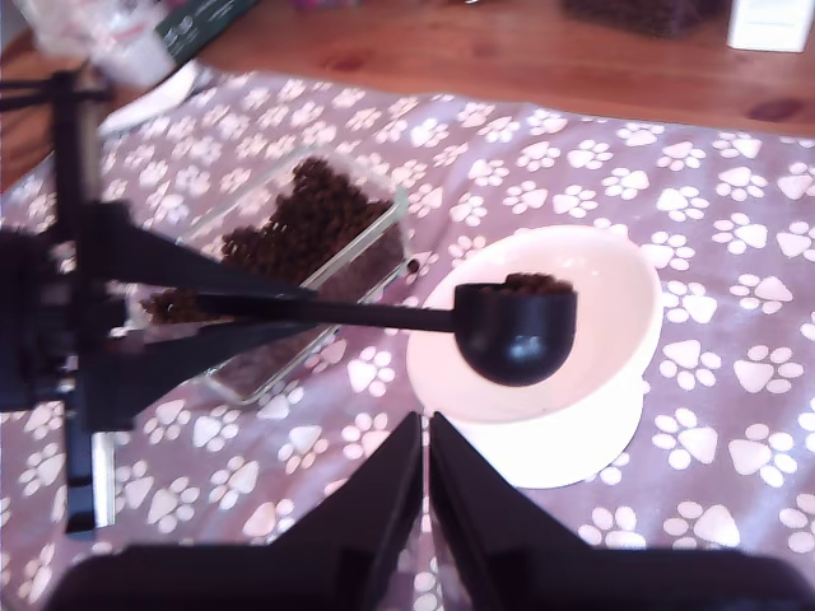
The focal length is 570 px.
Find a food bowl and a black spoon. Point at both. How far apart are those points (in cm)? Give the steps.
Food bowl: at (550, 433), depth: about 25.1 cm
Black spoon: at (513, 337), depth: about 19.9 cm
Gap across the image: about 5.1 cm
Depth gap = 25.1 - 19.9 = 5.2 cm
Distance = sqrt(gap across the image^2 + depth gap^2) = sqrt(5.1^2 + 5.2^2) = 7.3 cm
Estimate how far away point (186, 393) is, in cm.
39.3
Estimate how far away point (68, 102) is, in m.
0.198
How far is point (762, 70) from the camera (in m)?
0.466
